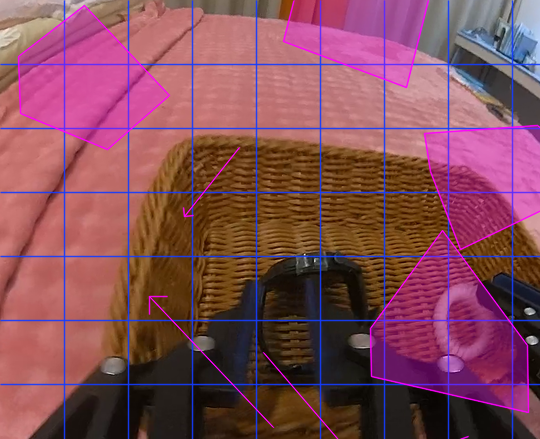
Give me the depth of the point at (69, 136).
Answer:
~26.0 cm
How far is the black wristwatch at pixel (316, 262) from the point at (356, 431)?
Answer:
~8.2 cm
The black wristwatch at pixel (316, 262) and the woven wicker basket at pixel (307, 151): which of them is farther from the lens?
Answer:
The woven wicker basket
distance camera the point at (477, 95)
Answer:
~71.9 cm
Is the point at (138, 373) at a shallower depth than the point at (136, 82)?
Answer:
Yep
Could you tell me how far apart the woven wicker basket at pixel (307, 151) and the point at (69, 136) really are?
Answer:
~26.2 cm
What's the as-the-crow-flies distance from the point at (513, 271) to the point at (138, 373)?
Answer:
~26.1 cm
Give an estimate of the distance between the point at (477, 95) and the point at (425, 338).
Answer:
~94.2 cm
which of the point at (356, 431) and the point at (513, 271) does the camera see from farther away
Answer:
The point at (513, 271)
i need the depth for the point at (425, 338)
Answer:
~16.4 cm
